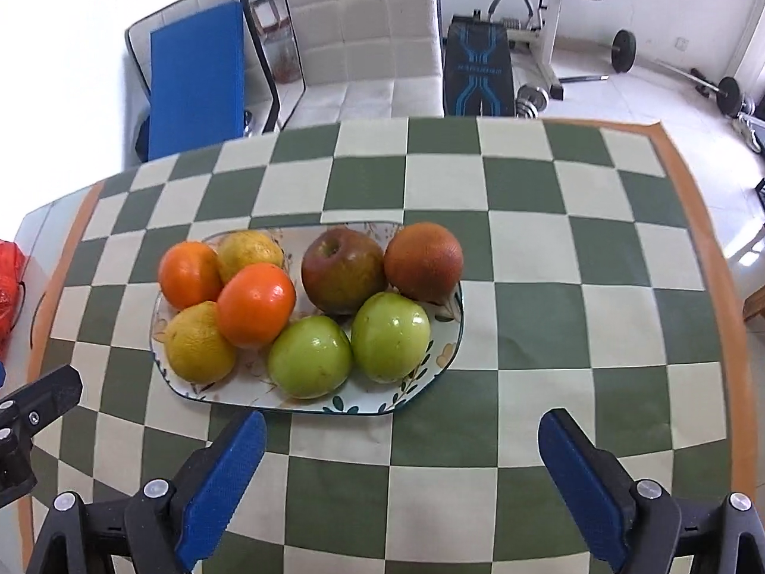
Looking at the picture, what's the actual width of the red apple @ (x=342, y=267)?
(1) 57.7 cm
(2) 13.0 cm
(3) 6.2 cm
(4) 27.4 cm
3
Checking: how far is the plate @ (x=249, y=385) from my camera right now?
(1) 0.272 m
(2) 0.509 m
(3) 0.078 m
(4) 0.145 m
1
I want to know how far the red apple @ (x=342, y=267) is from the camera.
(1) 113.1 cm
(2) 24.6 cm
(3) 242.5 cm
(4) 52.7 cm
2
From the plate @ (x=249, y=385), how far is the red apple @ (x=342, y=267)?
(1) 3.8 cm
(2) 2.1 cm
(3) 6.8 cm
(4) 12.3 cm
4
